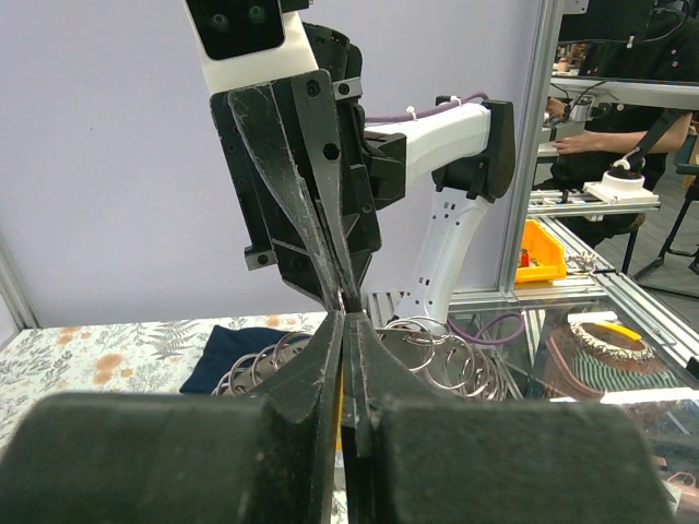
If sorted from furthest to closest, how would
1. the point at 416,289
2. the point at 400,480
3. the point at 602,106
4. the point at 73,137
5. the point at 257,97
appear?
the point at 602,106
the point at 73,137
the point at 416,289
the point at 257,97
the point at 400,480

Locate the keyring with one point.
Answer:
(453, 355)

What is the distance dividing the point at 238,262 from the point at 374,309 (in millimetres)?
294

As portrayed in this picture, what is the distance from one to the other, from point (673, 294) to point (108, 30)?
2.894 metres

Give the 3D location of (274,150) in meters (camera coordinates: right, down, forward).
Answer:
(-0.036, -0.055, 0.198)

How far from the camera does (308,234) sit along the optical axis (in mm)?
181

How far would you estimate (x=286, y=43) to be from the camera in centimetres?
21.6

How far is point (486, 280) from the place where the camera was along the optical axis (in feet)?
3.022

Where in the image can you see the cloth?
(232,355)

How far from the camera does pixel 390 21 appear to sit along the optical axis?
0.677m

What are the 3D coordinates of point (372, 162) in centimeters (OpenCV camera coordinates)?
(1.6, -8.2, 32.9)

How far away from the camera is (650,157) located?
148.8 cm

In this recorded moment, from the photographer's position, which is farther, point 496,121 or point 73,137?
point 73,137

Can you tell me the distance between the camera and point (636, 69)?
1.287 metres

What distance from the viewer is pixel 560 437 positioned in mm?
32

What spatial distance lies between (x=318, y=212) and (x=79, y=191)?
2.547 feet

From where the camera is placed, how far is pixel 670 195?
347.8cm

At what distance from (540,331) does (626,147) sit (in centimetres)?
93.2

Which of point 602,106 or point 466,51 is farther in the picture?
point 602,106
